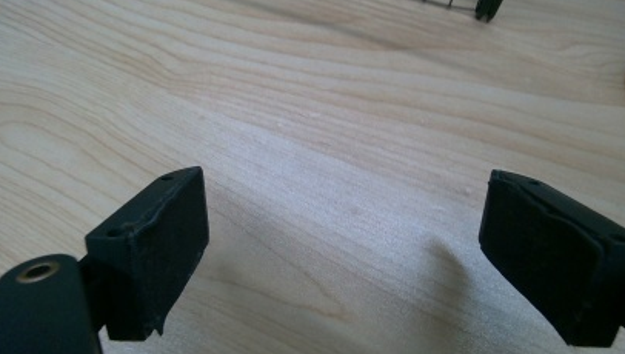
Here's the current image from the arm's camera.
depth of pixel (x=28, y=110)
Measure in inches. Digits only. 5.5
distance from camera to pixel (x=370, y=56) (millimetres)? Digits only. 153
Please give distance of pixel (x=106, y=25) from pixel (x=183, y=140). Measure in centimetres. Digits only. 8.7
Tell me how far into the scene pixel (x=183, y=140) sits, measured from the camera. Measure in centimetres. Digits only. 13.1
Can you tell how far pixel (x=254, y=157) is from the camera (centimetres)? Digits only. 12.7
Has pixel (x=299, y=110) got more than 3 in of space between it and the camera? yes
